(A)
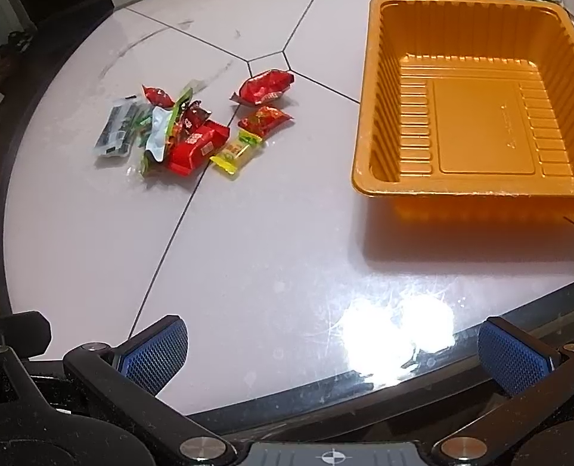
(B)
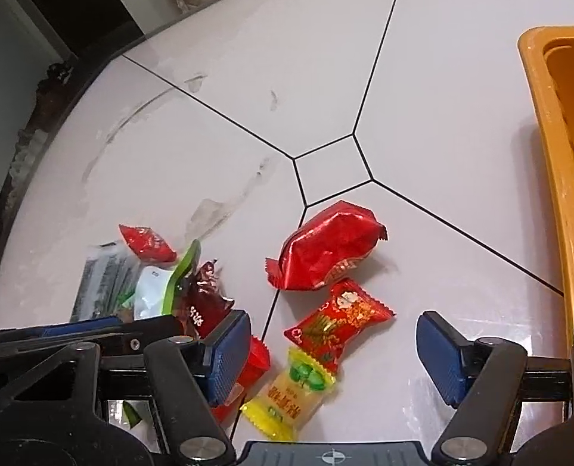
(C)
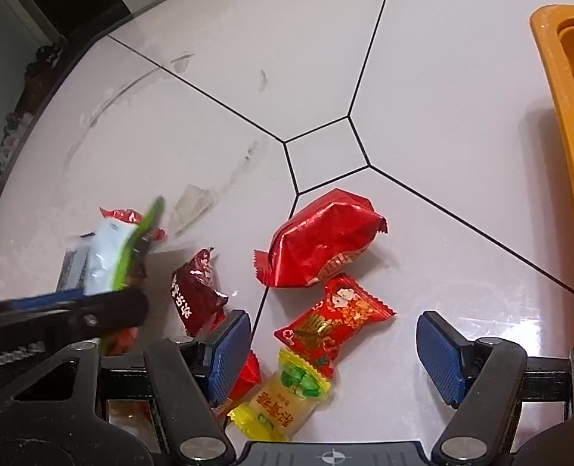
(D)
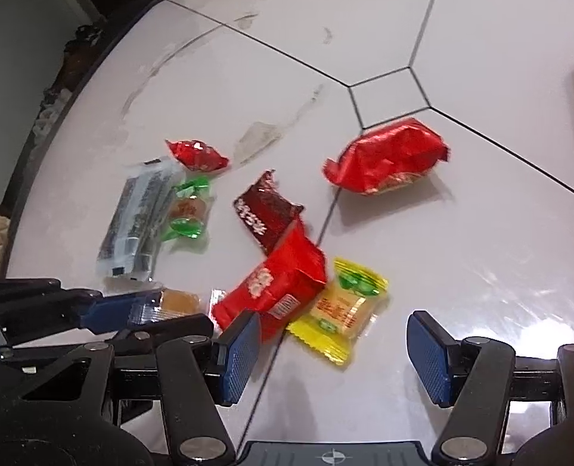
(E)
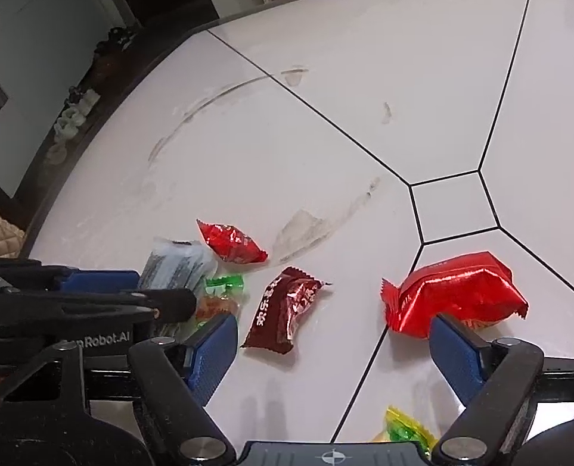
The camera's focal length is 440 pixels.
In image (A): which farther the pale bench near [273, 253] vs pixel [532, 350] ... the pale bench near [273, 253]
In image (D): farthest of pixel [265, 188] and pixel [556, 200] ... pixel [265, 188]
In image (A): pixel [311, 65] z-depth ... 19.2 inches
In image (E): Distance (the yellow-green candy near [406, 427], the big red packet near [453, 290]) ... 2.5 inches
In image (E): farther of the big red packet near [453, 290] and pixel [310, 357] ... pixel [310, 357]
